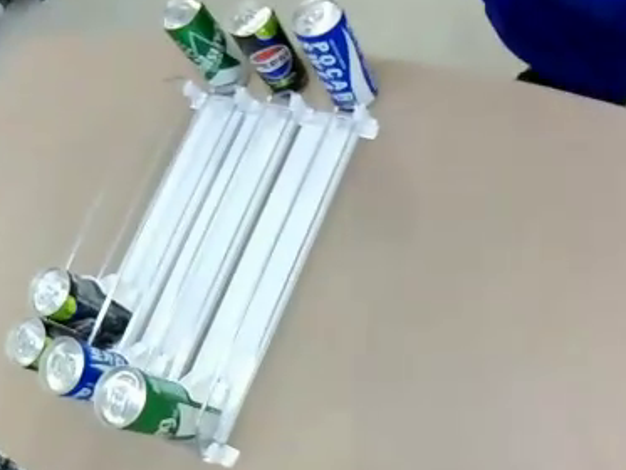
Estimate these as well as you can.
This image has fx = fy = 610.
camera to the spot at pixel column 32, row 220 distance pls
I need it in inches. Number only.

30.3

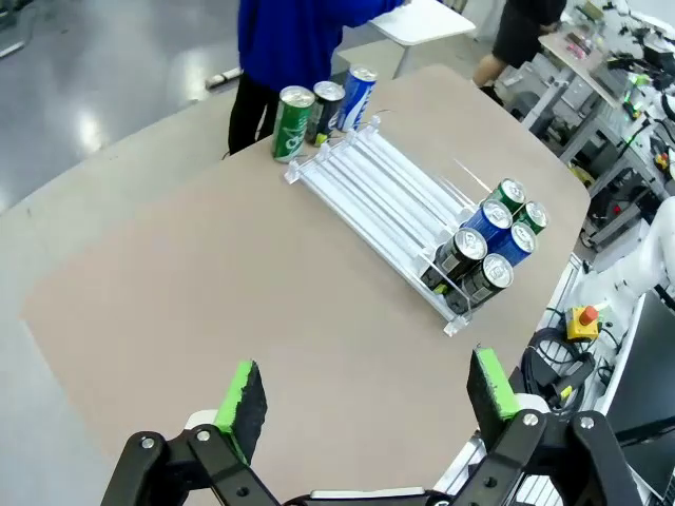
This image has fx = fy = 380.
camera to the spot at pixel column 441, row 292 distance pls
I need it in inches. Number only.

23.1

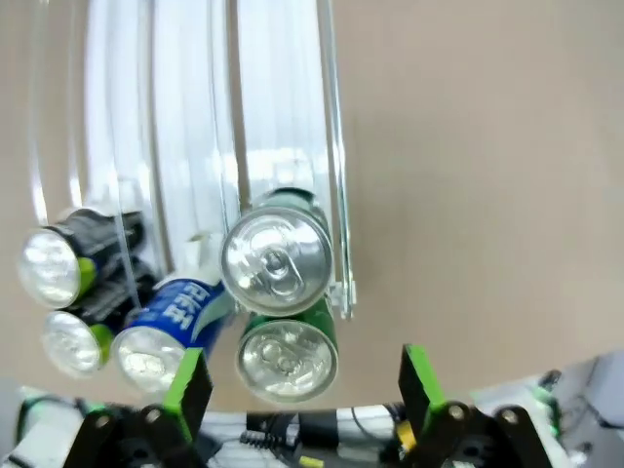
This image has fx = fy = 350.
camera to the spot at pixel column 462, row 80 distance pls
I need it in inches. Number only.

10.4

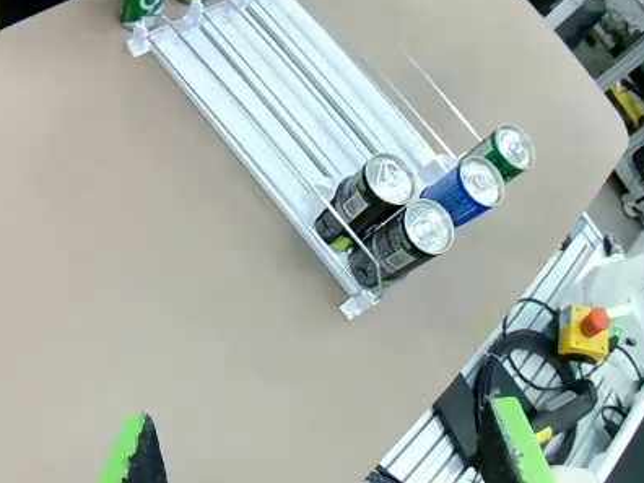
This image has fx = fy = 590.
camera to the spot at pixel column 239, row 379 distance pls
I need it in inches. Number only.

20.6

